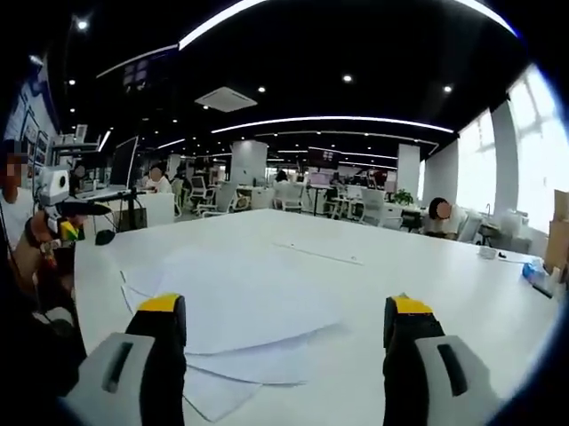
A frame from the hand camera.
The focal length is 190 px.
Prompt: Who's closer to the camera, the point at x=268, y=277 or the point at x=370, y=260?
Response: That's the point at x=268, y=277.

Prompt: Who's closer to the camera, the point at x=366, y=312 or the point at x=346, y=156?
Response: That's the point at x=366, y=312.

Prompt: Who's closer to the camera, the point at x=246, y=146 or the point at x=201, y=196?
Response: That's the point at x=201, y=196.

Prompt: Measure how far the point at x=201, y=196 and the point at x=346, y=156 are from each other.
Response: It's about 13.6 ft.

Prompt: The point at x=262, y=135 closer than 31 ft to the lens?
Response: Yes.

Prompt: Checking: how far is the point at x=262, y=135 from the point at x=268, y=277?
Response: Just about 17.9 ft.

